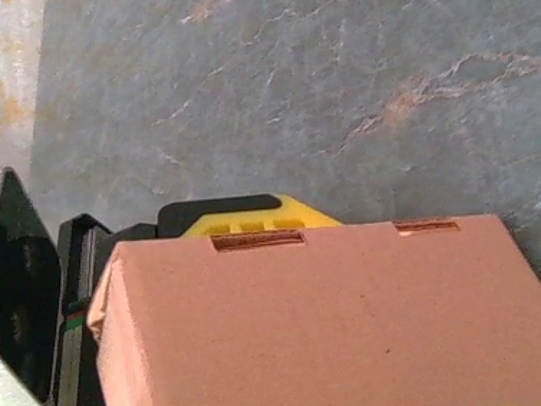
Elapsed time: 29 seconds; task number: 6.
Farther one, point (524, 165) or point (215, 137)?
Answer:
point (215, 137)
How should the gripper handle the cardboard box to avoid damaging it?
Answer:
It should grip the box firmly but gently by its sides, so that the cardboard is not crushed.
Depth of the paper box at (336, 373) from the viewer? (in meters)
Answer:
0.103
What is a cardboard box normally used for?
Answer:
It is normally used for packaging, storing or transporting goods.
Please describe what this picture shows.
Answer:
The picture shows a brown cardboard box with two slots along its edge, in front of a yellow and black object, on a grey surface with pale and rust-coloured veins.
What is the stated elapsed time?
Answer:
29 seconds
